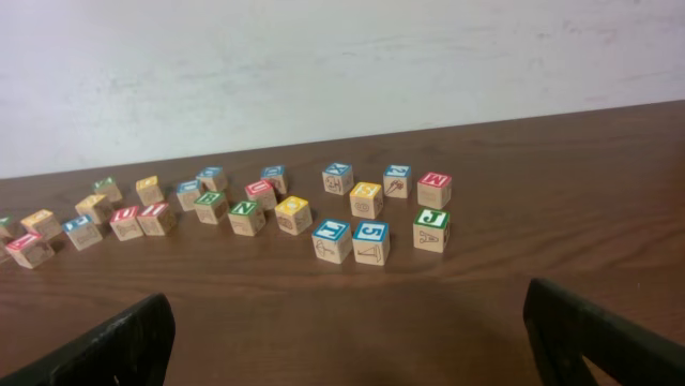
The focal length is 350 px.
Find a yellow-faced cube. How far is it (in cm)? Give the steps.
Position in the image: (293, 213)
Edges: (288, 197), (299, 232)
Span in the image = √((299 - 288)² + (232 - 197)²) = 37 px
True span ≈ 4.2 cm
Distance from the camera = focal length × true span / span in the image = 350 × 4.2 / 37 = 39.7 cm
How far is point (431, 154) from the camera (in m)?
0.519
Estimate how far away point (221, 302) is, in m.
0.328
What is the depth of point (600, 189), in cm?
38.9
